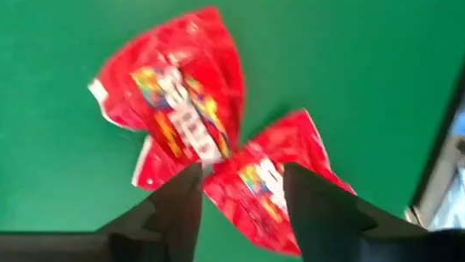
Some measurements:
Query: How far back from the lens is the red candy packet at 165,87 in cm? Return JSON.
Result: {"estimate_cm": 11.8}
Query: What's the red candy packet at 165,87's width in cm? Return JSON.
Result: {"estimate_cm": 5.9}
